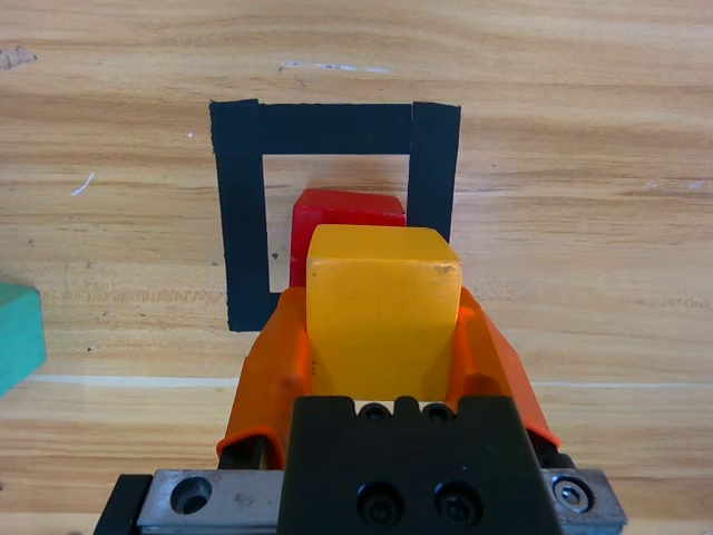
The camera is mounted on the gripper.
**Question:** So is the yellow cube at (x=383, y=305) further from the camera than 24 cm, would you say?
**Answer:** no

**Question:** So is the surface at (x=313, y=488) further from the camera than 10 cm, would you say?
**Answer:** no

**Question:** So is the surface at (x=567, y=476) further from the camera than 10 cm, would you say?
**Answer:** no

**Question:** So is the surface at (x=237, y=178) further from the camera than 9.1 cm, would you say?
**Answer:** yes

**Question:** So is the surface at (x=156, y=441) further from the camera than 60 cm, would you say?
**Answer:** no

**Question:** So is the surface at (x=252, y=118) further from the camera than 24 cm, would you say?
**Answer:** no

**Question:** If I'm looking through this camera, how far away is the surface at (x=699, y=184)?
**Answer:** Maybe 18.8 cm.

